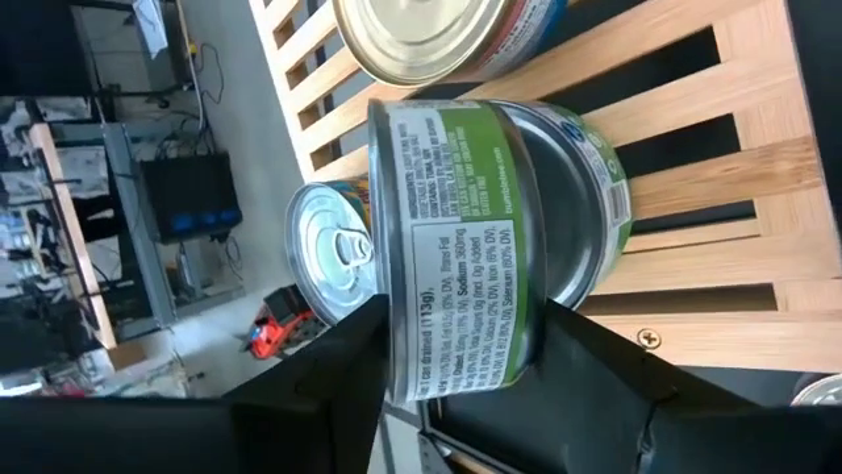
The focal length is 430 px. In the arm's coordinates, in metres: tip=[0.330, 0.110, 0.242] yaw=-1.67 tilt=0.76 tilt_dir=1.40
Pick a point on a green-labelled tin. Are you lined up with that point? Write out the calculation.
Green-labelled tin: pixel (494, 250)
Where the gripper would land if it went straight down: (464, 315)
Gap right in the image ≈ 0.011 m
Gap up in the image ≈ 0.021 m
Image right, in the arm's axes = (cos(yaw), sin(yaw)) = (cos(-1.67), sin(-1.67)) = (-0.099, -0.995)
Image up, in the arm's axes = (-sin(yaw), cos(yaw)) = (0.995, -0.099)
Move = gap right · image right + gap up · image up = 0.011 · (-0.099, -0.995) + 0.021 · (0.995, -0.099) = (0.020, -0.013) m
Target = tip + move = (0.330, 0.110) + (0.020, -0.013) = (0.350, 0.097) m
Distance to move = √(0.020² + (-0.013)²) = 0.024 m
Lined up (within 0.02 m)? 0.024 ≥ 0.02, so no
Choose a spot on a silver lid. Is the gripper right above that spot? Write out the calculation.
Silver lid: pixel (334, 250)
Where the gripper would land if it went straight down: (464, 315)
Gap right in the image ≈ -0.125 m
Gap up in the image ≈ -0.022 m (as if seen from straight overhead; perspective puts the point's pixel above the landing spot)
Image right, in the arm's axes = (cos(yaw), sin(yaw)) = (cos(-1.67), sin(-1.67)) = (-0.099, -0.995)
Image up, in the arm's axes = (-sin(yaw), cos(yaw)) = (0.995, -0.099)
Move = gap right · image right + gap up · image up = -0.125 · (-0.099, -0.995) + (-0.022) · (0.995, -0.099) = (-0.010, 0.127) m
Target = tip + move = (0.330, 0.110) + (-0.010, 0.127) = (0.320, 0.237) m
Distance to move = √((-0.010)² + 0.127²) = 0.127 m
Lined up (within 0.02 m)? 0.127 ≥ 0.02, so no
